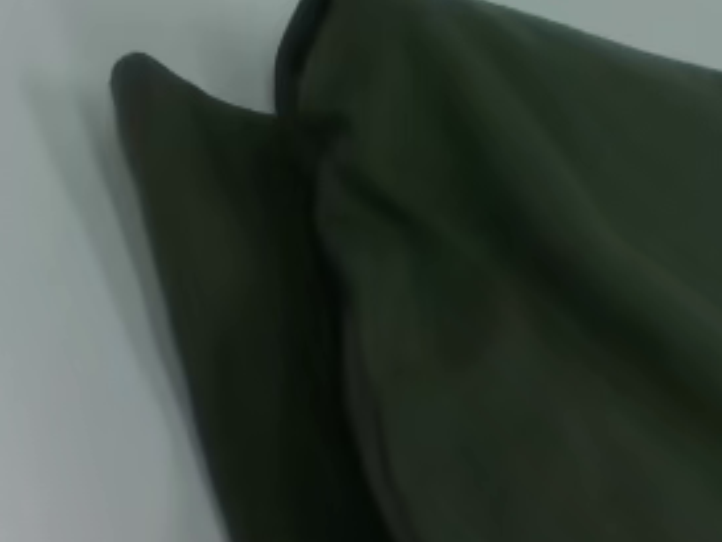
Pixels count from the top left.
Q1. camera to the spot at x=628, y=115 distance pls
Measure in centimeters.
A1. 39 centimetres

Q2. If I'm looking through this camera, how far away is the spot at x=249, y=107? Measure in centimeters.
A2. 34 centimetres

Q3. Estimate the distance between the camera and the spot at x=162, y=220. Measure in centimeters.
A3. 30 centimetres

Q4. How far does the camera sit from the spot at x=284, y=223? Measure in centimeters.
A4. 31 centimetres

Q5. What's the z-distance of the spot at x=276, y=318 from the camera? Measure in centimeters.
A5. 29 centimetres

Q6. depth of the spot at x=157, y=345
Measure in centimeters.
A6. 28 centimetres

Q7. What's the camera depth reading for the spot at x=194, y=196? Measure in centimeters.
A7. 31 centimetres

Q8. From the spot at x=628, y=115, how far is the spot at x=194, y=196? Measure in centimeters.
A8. 13 centimetres

